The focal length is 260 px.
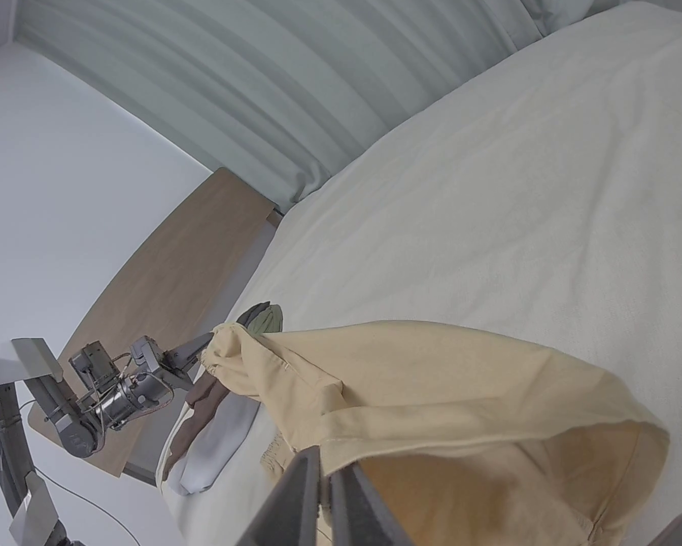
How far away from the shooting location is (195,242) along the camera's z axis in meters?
1.106

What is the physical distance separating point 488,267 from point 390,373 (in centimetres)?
16.6

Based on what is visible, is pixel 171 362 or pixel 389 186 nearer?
pixel 171 362

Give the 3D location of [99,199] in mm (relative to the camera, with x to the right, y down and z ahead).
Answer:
(-1091, -381, 921)

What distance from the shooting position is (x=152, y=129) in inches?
47.05

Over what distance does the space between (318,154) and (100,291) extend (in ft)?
3.768

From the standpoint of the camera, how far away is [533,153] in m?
0.331

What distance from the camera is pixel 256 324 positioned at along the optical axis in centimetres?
59.4

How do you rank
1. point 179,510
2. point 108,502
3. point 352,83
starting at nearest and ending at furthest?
point 179,510 < point 108,502 < point 352,83

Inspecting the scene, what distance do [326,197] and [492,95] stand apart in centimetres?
69.2

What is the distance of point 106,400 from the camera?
27.3cm

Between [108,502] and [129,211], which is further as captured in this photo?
[129,211]

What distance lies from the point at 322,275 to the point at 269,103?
3.204 ft

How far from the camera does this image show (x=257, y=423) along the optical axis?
40.8 cm

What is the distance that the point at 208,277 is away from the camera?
3.567ft

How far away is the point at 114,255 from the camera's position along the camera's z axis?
2.956ft

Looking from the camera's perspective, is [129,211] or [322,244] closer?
[322,244]

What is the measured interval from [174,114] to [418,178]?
4.344 ft

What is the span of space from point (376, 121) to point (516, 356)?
118.6 centimetres

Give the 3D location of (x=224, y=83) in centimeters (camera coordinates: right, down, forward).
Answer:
(-51.9, -90.1, 103.9)

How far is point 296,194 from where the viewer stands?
1.398m

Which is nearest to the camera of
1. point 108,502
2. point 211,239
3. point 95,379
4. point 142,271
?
point 95,379

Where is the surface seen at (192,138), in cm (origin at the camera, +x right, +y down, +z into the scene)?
(-76.5, -73.4, 121.4)
